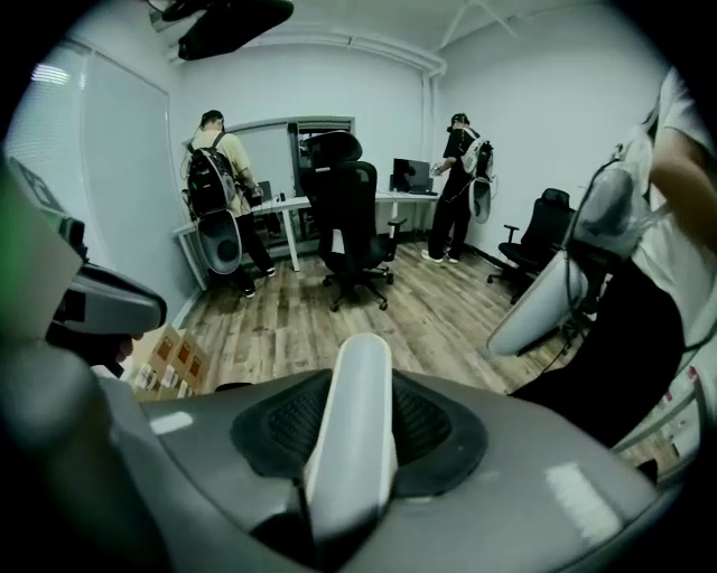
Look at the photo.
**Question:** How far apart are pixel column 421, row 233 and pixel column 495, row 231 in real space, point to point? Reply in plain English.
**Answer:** My estimate is 1.29 m.

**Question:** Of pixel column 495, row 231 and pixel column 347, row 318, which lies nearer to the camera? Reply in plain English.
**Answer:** pixel column 347, row 318

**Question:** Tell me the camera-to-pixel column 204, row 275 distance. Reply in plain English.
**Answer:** 1.67 m or so.

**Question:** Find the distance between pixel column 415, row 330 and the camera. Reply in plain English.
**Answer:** Its depth is about 1.15 m.

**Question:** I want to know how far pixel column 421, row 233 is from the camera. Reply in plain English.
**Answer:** About 2.93 m from the camera.

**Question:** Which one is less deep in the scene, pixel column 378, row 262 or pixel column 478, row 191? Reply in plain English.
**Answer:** The closer one is pixel column 378, row 262.

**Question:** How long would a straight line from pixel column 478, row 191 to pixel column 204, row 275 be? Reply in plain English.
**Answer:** Approximately 3.28 m.

